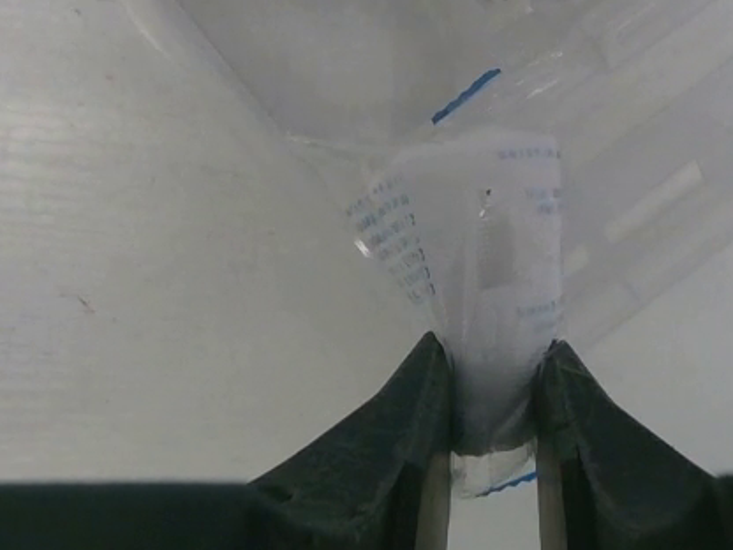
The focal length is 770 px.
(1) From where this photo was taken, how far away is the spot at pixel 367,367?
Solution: 23.3 centimetres
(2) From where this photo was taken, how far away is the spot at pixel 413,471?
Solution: 8.0 centimetres
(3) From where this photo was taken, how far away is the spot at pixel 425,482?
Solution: 7.9 centimetres
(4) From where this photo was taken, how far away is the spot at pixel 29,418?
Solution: 21.5 centimetres
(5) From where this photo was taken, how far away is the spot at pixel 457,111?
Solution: 20.2 centimetres
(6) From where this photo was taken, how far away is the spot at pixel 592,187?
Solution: 22.2 centimetres
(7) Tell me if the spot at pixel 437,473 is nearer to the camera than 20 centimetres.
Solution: yes
